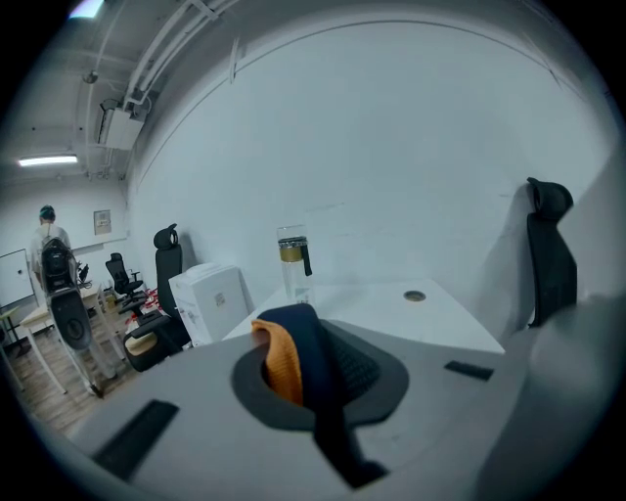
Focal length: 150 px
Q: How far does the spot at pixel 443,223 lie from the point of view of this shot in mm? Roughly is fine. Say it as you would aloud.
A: Four hundred sixteen millimetres
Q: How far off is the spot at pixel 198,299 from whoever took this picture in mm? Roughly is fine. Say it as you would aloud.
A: Five hundred thirteen millimetres
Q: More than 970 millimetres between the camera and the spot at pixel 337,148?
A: No
